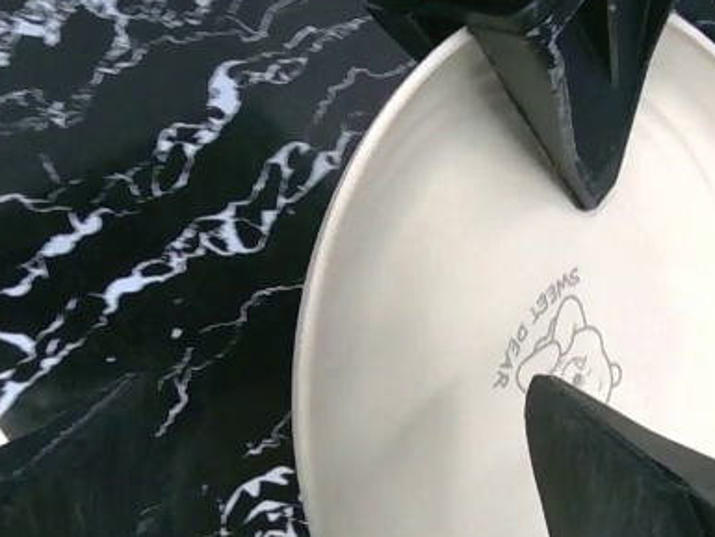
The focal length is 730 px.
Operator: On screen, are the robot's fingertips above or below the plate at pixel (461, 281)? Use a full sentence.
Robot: In the frame, the robot's fingertips are below the plate at pixel (461, 281).
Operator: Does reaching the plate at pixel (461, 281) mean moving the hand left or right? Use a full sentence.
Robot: Horizontally, the plate is offset from the gripper to the right.
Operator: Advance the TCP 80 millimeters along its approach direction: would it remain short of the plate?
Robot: No
